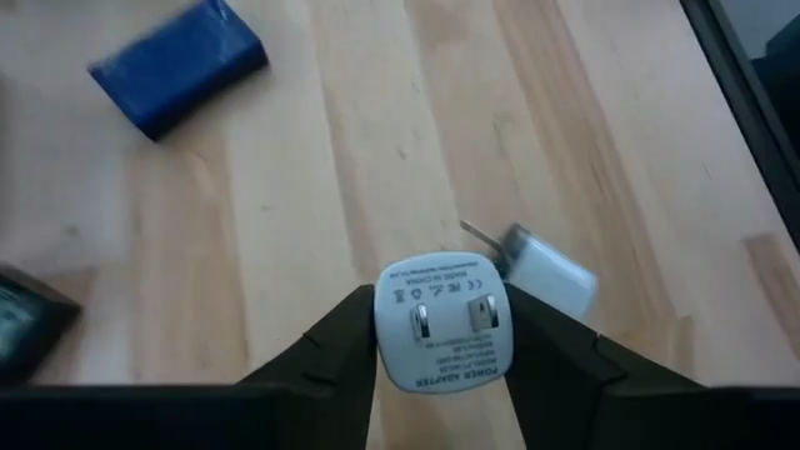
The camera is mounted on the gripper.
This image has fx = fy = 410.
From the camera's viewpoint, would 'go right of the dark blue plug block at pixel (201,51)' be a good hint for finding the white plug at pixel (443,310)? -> Yes.
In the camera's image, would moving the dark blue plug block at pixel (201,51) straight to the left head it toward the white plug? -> No.
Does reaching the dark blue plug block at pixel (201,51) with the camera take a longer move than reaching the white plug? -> Yes.
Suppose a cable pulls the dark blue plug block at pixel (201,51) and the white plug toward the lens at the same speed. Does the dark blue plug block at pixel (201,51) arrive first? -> No.
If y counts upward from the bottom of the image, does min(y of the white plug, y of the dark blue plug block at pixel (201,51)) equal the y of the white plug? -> Yes.
